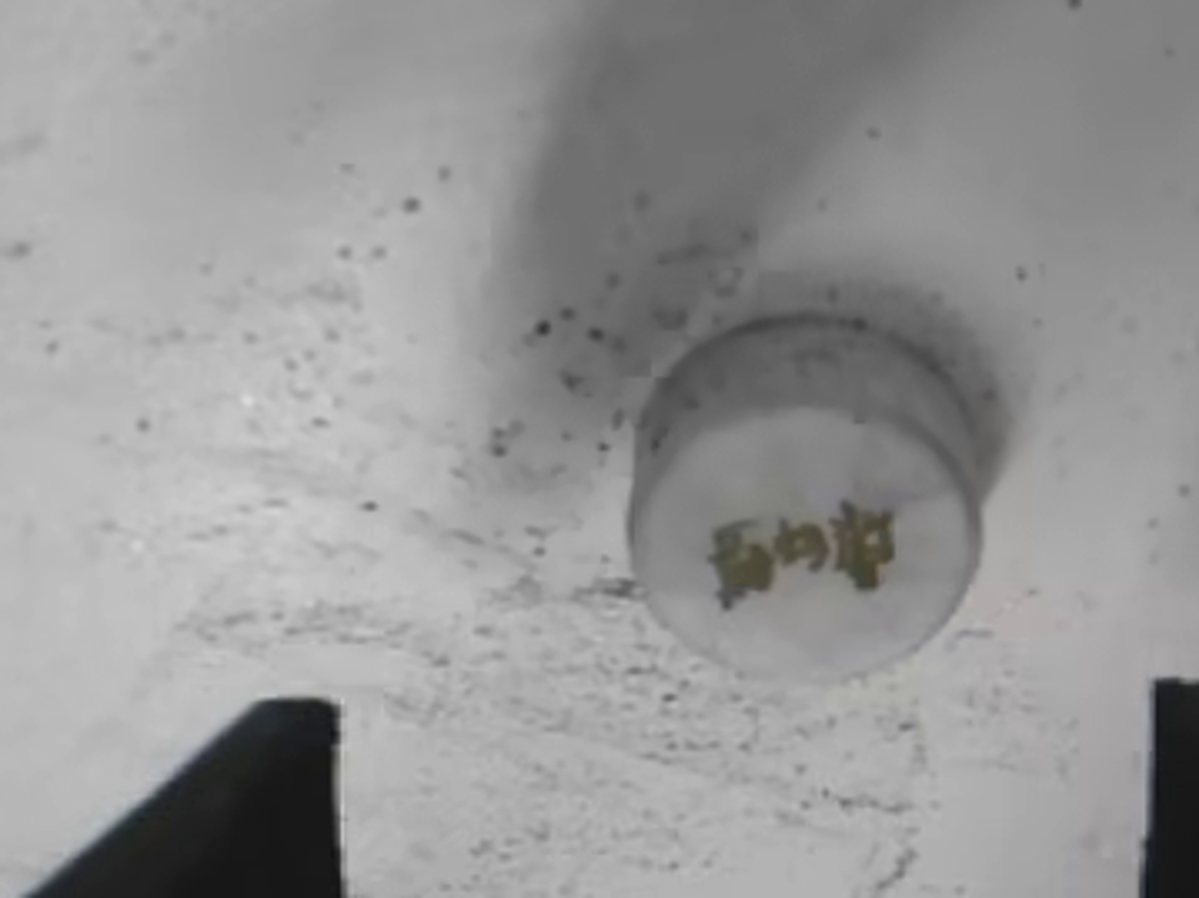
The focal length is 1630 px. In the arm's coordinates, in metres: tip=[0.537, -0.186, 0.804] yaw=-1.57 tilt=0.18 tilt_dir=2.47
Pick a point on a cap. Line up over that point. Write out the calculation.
Cap: pixel (806, 495)
Spot straight below the gripper: (771, 658)
Offset right in the picture ~ 0.003 m
Offset up in the picture ~ 0.017 m
Picture right, in the arm's axes = (cos(yaw), sin(yaw)) = (cos(-1.57), sin(-1.57)) = (0.001, -1.000)
Picture up, in the arm's axes = (-sin(yaw), cos(yaw)) = (1.000, 0.001)
Move = offset right * picture right + offset up * picture up = 0.003 * (0.001, -1.000) + 0.017 * (1.000, 0.001) = (0.017, -0.003) m
Goal = tip + move = (0.537, -0.186) + (0.017, -0.003) = (0.554, -0.189) m
Distance to move = sqrt(0.017**2 + (-0.003)**2) = 0.017 m
Lined up before the move (within 0.02 m)? 0.017 < 0.02, so yes
